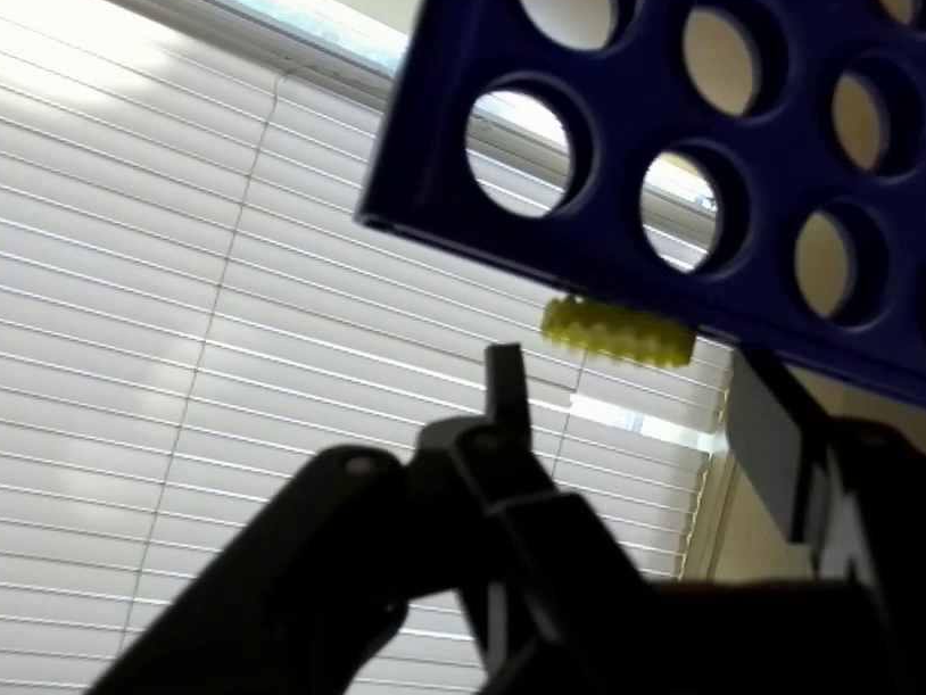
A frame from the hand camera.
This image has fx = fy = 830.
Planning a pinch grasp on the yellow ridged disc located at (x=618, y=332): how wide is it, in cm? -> The yellow ridged disc located at (x=618, y=332): about 1.1cm.
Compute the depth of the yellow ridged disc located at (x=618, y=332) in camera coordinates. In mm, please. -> I'd say 158mm.
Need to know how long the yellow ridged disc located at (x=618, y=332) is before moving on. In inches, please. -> Roughly 1.2in.
